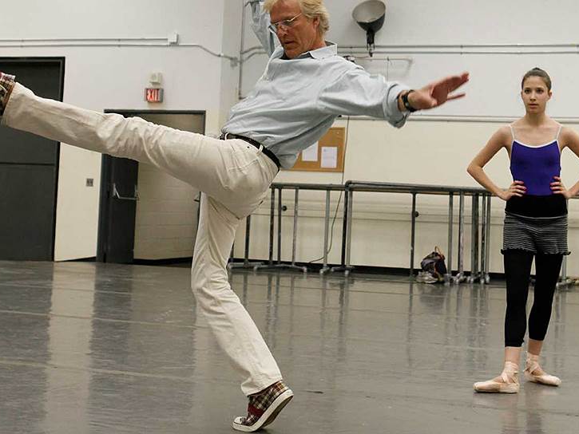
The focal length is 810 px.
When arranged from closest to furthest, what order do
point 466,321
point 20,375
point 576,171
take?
point 20,375
point 466,321
point 576,171

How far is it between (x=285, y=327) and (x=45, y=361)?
178cm

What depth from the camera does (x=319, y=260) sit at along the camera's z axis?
36.3 ft

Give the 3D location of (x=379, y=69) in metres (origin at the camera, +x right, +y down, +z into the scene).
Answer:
(1.22, -2.00, 10.99)

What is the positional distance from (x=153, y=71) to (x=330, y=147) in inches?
104

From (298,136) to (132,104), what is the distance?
8.91m

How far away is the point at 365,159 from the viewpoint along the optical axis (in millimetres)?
10952

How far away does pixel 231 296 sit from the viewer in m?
2.93

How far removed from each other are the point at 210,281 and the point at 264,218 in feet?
27.6

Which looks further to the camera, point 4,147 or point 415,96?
point 4,147

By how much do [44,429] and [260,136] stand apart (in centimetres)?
121

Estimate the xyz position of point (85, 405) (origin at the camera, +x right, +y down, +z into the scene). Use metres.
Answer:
(-0.76, 0.70, 3.05)

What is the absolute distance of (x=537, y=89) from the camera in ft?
12.3

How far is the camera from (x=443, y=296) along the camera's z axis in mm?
7840

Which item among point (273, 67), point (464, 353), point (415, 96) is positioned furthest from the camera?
point (464, 353)

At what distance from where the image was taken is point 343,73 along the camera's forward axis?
2.73 metres

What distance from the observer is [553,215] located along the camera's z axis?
374 centimetres

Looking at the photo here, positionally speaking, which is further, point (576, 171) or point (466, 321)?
point (576, 171)

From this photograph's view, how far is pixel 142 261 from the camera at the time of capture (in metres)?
11.9

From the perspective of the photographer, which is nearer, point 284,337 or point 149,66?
point 284,337

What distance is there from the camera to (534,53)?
408 inches

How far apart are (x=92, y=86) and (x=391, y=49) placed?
4.21 metres

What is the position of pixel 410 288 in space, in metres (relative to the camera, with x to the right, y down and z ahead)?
(1.29, 0.77, 8.67)
